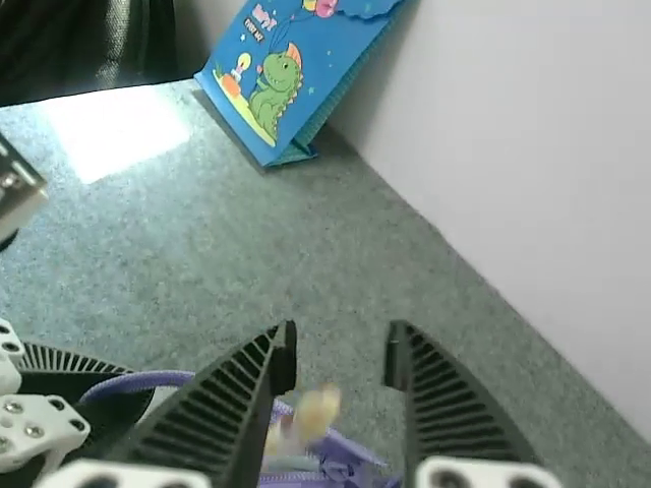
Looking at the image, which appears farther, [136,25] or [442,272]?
[136,25]

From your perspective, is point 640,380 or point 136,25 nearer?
point 640,380

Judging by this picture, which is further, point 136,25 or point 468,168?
point 136,25

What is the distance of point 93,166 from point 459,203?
40.3cm

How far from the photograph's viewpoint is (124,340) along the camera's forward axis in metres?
0.385

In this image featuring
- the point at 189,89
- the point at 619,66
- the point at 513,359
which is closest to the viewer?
the point at 619,66

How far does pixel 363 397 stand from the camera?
40.9 cm

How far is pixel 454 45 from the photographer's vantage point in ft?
1.525

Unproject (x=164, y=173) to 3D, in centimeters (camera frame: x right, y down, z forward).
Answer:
(-17.6, -7.6, 52.0)

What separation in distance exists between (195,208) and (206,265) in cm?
7.7

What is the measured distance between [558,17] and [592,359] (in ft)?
1.067

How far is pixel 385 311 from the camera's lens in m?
0.472

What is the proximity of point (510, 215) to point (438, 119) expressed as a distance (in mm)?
128

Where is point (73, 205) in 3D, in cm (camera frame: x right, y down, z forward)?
(-24.3, -3.5, 45.7)

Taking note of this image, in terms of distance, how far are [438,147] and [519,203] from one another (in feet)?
0.351

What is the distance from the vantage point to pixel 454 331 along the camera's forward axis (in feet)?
1.560

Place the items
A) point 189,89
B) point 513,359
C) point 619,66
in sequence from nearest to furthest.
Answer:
point 619,66 → point 513,359 → point 189,89

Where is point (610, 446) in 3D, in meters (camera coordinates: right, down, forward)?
(0.273, 0.194, 0.434)

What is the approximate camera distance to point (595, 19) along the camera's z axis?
37.0cm

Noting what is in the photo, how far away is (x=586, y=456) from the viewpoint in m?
0.422

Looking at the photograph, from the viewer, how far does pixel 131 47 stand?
0.793m

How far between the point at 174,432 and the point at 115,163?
48.3 centimetres

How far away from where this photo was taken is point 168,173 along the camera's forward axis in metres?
0.521
